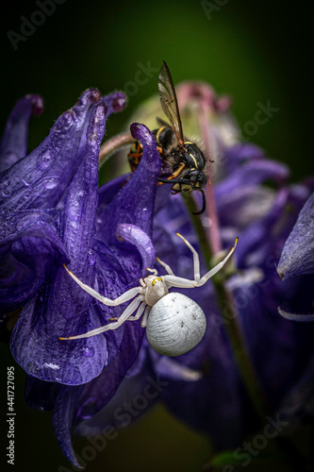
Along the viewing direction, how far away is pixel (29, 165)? Looks like 8.5 cm.
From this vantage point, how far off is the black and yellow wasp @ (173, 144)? 8.7 cm from the camera.
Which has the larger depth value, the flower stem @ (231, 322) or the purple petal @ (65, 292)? Farther: the flower stem
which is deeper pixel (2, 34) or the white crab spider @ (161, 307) Pixel (2, 34), by depth.
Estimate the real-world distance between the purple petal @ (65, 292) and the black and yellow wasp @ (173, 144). About 2.0 cm apart.
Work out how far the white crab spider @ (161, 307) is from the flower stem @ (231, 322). About 2.4 cm apart.
